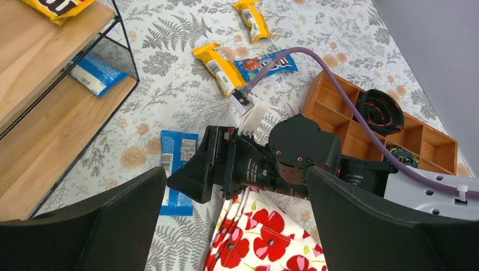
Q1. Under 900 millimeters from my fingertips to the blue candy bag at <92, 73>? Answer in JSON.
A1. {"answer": true}

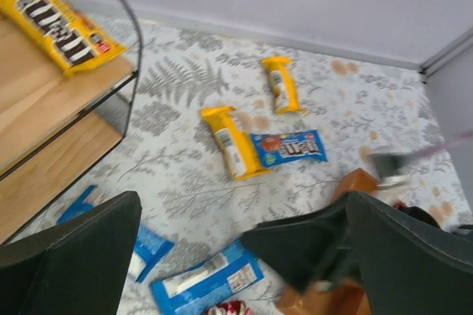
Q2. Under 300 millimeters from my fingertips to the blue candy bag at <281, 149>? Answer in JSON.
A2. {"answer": false}

